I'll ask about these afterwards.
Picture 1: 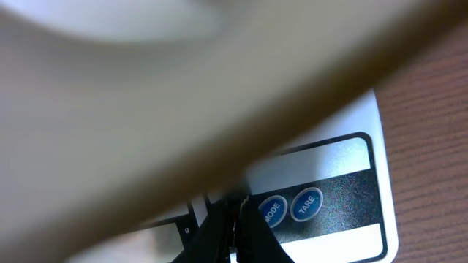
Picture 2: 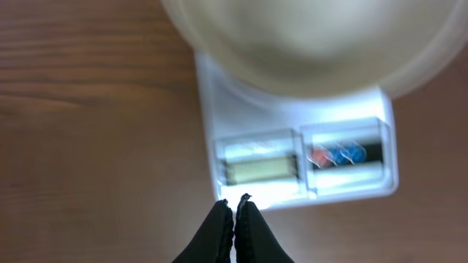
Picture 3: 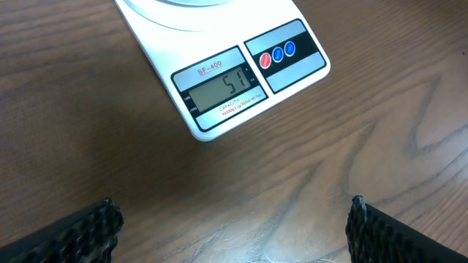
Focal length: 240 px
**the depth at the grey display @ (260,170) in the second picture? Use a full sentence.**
Relative to the camera, the grey display @ (260,170) in the second picture sits at a depth of 7.8 inches.

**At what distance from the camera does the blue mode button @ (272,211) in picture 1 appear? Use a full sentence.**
The blue mode button @ (272,211) in picture 1 is at a depth of 3.7 inches.

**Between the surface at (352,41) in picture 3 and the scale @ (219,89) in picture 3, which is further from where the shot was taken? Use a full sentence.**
Out of the scale @ (219,89) in picture 3 and the surface at (352,41) in picture 3, the one further from the camera is the surface at (352,41) in picture 3.

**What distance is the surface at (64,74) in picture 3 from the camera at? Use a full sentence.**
In camera coordinates, the surface at (64,74) in picture 3 has a depth of 7.9 inches.

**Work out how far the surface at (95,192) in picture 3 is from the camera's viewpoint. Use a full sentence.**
From where the picture was taken, the surface at (95,192) in picture 3 is about 7.0 inches away.

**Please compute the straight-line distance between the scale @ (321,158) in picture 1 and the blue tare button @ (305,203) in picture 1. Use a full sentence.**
Going straight from the scale @ (321,158) in picture 1 to the blue tare button @ (305,203) in picture 1 covers 0.7 inches.

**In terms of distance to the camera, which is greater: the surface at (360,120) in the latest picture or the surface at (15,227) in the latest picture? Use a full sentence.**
Out of the surface at (360,120) in the latest picture and the surface at (15,227) in the latest picture, the one further from the camera is the surface at (360,120) in the latest picture.

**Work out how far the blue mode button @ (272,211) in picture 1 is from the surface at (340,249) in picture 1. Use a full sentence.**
The vector from the blue mode button @ (272,211) in picture 1 to the surface at (340,249) in picture 1 has a length of 1.3 inches.

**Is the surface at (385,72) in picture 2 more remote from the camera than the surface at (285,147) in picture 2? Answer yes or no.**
no

